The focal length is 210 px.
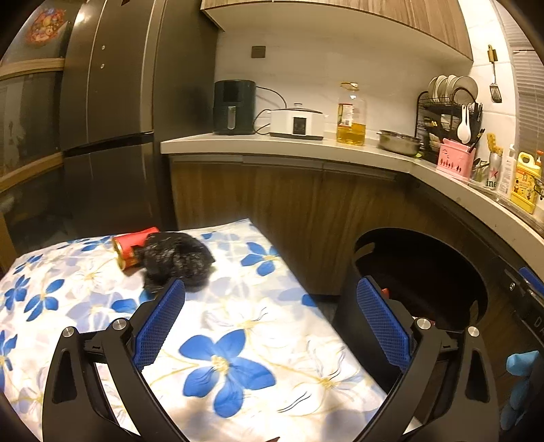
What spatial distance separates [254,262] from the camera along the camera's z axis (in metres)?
0.364

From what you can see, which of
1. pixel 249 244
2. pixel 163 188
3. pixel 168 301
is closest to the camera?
pixel 168 301

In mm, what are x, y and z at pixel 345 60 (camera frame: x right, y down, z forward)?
(460, -988, 936)

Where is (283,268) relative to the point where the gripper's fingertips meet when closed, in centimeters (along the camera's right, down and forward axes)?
(2.2, 4.5, 22.5)

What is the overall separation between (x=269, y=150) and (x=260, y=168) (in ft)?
0.256

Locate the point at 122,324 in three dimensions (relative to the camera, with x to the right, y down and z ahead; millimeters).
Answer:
(-59, 41, 61)

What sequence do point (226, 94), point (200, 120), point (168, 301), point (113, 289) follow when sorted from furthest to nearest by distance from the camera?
point (200, 120) > point (226, 94) > point (113, 289) > point (168, 301)

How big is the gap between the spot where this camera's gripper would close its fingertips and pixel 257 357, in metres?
0.123

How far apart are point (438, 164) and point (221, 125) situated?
3.306 feet

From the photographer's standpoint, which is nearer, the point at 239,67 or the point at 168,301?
the point at 168,301

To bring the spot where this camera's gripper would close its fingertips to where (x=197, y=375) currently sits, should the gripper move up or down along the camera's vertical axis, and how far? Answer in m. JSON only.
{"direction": "down", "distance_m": 0.116}

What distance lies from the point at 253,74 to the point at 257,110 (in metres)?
0.248

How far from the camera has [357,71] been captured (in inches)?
37.76

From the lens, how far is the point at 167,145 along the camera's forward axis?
727 millimetres

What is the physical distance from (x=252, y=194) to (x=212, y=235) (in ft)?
1.224

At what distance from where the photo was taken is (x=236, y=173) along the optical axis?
2.533 feet

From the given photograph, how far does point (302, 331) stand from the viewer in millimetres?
231

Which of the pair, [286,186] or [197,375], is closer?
[197,375]

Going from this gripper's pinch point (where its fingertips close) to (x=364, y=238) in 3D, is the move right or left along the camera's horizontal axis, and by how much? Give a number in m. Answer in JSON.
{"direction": "right", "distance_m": 0.145}

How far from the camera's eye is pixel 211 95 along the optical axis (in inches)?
42.98

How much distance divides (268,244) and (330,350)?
10.04 inches

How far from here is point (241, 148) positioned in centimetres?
71.3

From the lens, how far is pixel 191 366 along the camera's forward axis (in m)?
0.164

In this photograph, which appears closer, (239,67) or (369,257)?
(369,257)

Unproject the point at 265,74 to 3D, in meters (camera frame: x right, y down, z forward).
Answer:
(-0.031, -0.890, 1.043)

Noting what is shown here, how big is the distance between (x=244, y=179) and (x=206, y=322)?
62.3 cm

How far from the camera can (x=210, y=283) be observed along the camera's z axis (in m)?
0.295
